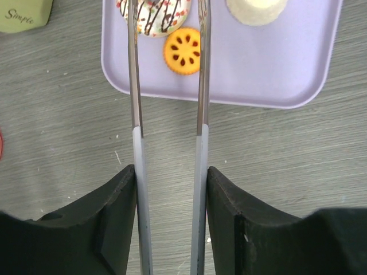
Seen from the wrist camera, the tray located at x=279, y=75 is offset from the fingertips by 0.107 m right.
Along where the gripper points, the separation between its tips and the sprinkled doughnut located at x=156, y=17 is 0.151 m.
The along-axis distance from the fingertips to the orange cookie located at x=183, y=52 works out to 0.143 m.
The camera is separated from the tray located at x=279, y=75 by 0.245 m.
To reach the sprinkled doughnut located at x=156, y=17, the hand has to go left.
Laterally, the orange cookie located at x=183, y=52 lies away from the gripper tips by 0.011 m right.
